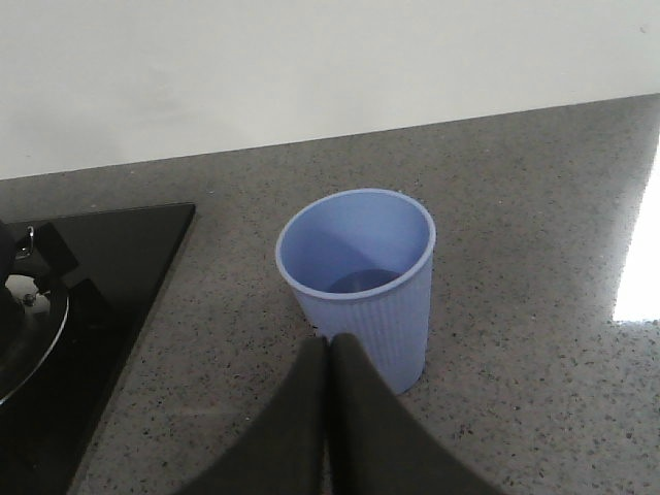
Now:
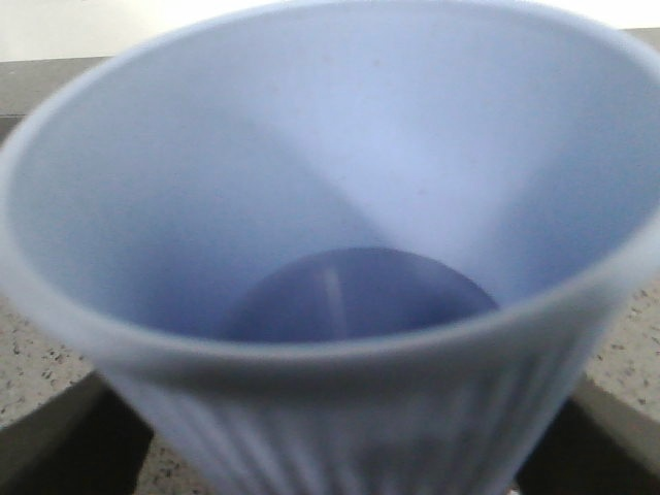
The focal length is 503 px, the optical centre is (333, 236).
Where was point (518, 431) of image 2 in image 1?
[414, 322]
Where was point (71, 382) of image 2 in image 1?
[244, 343]
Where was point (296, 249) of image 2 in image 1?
[344, 275]
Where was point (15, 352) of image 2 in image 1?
[212, 333]
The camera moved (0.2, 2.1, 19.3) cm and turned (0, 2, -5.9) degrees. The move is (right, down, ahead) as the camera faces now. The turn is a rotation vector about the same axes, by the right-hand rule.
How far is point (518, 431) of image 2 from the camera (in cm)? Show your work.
Match in image 1: (414, 322)
Lens distortion: small
With the camera's turn undone = (414, 322) rotated by (0, -2, 5.9) degrees = (387, 329)
Disparity in x = 387 - 518 = -131 px
Pixels from centre = 387 - 333 = 54 px
Depth = (focal length × move right - pixels from centre × move ahead) / disparity = (503 × 0.2 - 54 × 19.3) / (-131) = (100.6 - 1042.2) / (-131) = -941.6 / (-131) = 7.2 cm
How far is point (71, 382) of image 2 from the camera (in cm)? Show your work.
Match in image 1: (244, 343)
Lens distortion: small
With the camera's turn undone = (244, 343) rotated by (0, -2, 5.9) degrees = (215, 333)
Disparity in x = 215 - 71 = 144 px
Pixels from centre = 215 - 333 = -118 px
Depth = (focal length × move right - pixels from centre × move ahead) / disparity = (503 × 0.2 - (-118) × 19.3) / 144 = (100.6 - (-2277.4)) / 144 = 2378 / 144 = 16.5 cm
